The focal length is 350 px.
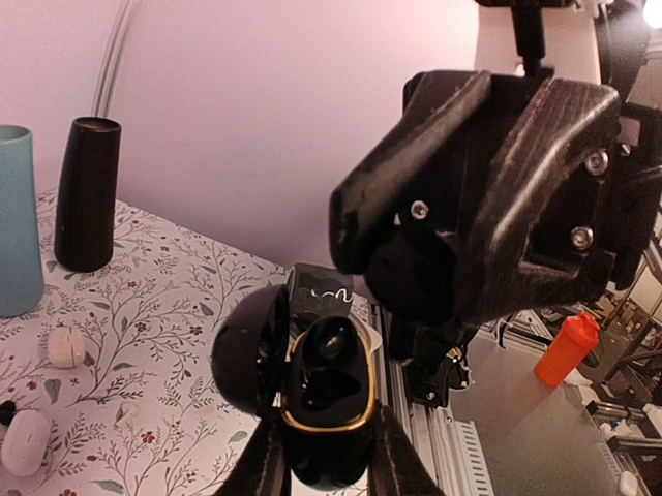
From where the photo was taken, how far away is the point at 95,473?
217mm

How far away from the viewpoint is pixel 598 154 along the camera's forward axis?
0.070 meters

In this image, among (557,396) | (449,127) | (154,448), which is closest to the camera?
(449,127)

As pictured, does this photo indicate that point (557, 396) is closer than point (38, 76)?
No

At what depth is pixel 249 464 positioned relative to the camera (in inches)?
2.54

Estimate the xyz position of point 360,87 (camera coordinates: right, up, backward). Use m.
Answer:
(0.060, 0.284, -0.599)

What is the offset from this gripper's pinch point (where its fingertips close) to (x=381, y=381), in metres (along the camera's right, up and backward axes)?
(0.078, -0.150, -0.390)

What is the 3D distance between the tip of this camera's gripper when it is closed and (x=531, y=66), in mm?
133

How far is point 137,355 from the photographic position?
0.360 metres

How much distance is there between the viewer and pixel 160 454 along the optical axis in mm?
268

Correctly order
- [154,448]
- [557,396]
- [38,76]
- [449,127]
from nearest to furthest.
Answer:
[449,127]
[154,448]
[38,76]
[557,396]

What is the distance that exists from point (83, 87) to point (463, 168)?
774mm

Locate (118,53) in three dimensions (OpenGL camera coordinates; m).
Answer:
(-0.447, 0.406, -0.587)

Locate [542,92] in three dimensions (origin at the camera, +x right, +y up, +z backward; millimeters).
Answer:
(54, 38, -72)

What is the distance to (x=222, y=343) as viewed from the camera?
0.260ft

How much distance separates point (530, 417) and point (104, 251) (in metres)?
0.753

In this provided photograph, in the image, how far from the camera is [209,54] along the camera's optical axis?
0.595m

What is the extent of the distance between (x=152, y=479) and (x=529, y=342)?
2.837 ft

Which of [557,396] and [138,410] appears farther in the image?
[557,396]

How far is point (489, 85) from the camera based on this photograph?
9.4 centimetres

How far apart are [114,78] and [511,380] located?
40.96 inches

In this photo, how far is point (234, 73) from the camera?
60.7 centimetres

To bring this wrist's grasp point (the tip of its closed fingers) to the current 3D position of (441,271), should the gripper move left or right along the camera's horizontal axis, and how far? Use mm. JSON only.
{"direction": "right", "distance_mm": 18}

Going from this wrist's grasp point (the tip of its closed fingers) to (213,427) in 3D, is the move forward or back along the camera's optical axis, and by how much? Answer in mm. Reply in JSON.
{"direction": "forward", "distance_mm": 229}

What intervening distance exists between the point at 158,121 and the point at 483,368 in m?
0.822

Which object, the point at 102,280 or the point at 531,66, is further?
the point at 102,280
